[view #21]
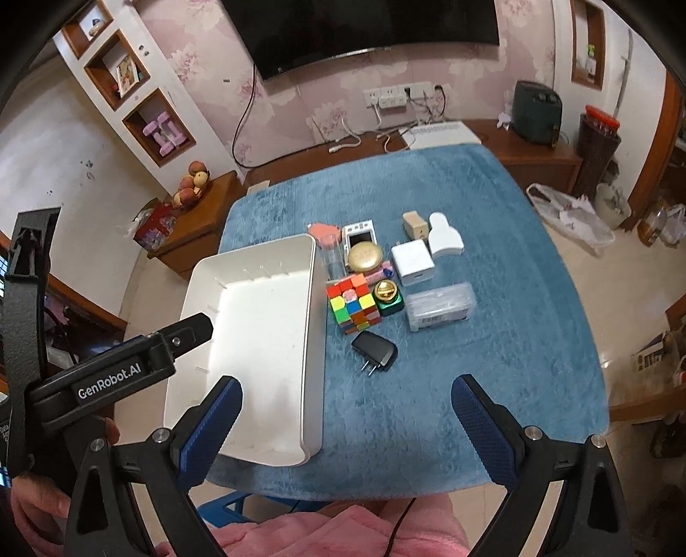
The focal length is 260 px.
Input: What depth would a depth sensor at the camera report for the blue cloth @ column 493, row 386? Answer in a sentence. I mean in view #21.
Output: Measured from the camera, the blue cloth @ column 493, row 386 is 294 mm away.
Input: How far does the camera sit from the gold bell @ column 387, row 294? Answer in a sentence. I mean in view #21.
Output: The gold bell @ column 387, row 294 sits 355 mm from the camera.
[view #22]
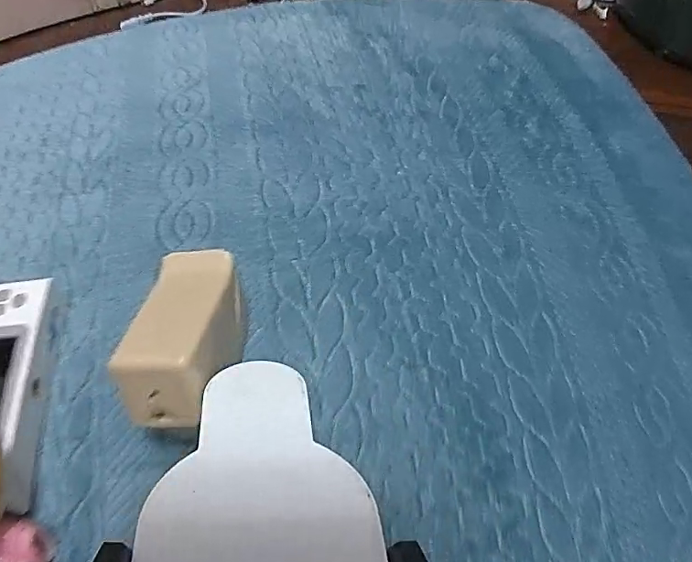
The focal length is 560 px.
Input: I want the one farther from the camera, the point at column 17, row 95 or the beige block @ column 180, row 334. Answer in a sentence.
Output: Between the point at column 17, row 95 and the beige block @ column 180, row 334, the more distant from the lens is the point at column 17, row 95.
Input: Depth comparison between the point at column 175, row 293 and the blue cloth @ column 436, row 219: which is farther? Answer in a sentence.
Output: Ranking the point at column 175, row 293 and the blue cloth @ column 436, row 219 by depth, the farther comes out as the blue cloth @ column 436, row 219.
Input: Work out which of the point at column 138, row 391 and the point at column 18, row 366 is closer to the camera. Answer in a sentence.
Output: Of the two, the point at column 138, row 391 and the point at column 18, row 366, the one nearest the camera is the point at column 138, row 391.
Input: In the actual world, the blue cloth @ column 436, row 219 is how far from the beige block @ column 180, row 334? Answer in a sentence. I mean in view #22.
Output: Going straight from the blue cloth @ column 436, row 219 to the beige block @ column 180, row 334 covers 120 mm.
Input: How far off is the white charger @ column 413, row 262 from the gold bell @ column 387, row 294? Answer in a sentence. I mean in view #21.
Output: The gold bell @ column 387, row 294 and the white charger @ column 413, row 262 are 68 mm apart.
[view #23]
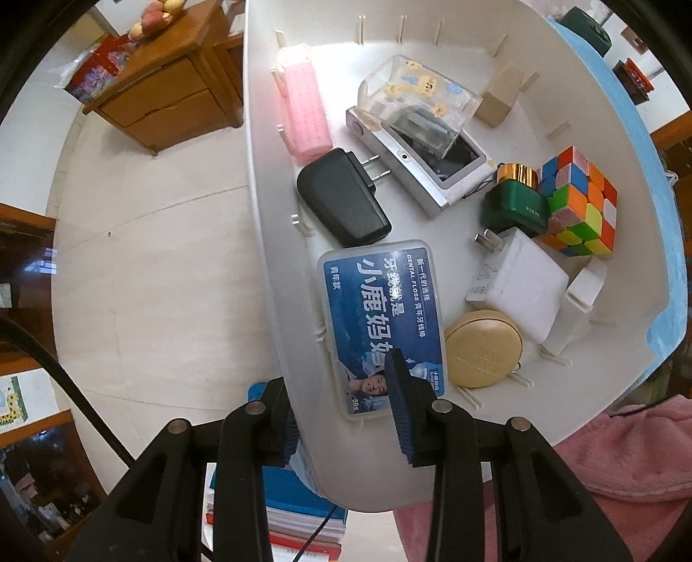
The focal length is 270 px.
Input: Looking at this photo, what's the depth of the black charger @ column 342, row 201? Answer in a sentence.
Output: The estimated depth of the black charger @ column 342, row 201 from the camera is 276 mm.
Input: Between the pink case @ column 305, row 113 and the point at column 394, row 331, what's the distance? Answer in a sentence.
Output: The straight-line distance between the pink case @ column 305, row 113 and the point at column 394, row 331 is 278 mm.
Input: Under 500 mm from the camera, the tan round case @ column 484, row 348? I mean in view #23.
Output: Yes.
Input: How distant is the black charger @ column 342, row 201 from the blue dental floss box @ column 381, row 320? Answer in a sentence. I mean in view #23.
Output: A string stretched from the blue dental floss box @ column 381, row 320 to the black charger @ column 342, row 201 would measure 132 mm.
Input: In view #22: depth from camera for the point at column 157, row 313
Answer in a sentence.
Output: The point at column 157, row 313 sits 155 mm from the camera.
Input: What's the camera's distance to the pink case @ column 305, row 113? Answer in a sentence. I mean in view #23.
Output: By my estimate, the pink case @ column 305, row 113 is 277 mm from the camera.
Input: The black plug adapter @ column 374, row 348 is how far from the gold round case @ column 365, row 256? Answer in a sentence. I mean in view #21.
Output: In the real scene, the gold round case @ column 365, row 256 and the black plug adapter @ column 374, row 348 are separated by 139 mm, point to point.
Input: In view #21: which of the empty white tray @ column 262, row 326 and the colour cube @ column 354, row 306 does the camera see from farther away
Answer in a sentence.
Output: When the empty white tray @ column 262, row 326 and the colour cube @ column 354, row 306 are compared by camera distance, the farther is the empty white tray.
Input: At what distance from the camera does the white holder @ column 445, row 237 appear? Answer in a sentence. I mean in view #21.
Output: Looking through the camera, the white holder @ column 445, row 237 is about 389 mm away.
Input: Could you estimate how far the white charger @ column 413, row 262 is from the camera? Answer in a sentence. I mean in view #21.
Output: The distance from the camera to the white charger @ column 413, row 262 is 376 mm.
